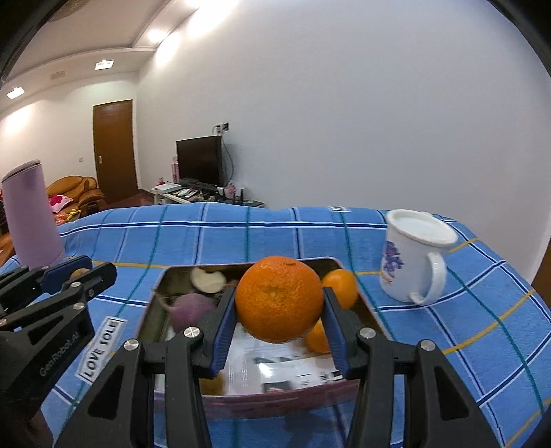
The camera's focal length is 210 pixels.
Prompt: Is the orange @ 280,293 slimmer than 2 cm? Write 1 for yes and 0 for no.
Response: 0

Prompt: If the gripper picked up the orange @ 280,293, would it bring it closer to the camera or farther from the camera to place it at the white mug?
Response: farther

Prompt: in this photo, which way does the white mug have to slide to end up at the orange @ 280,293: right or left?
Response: left

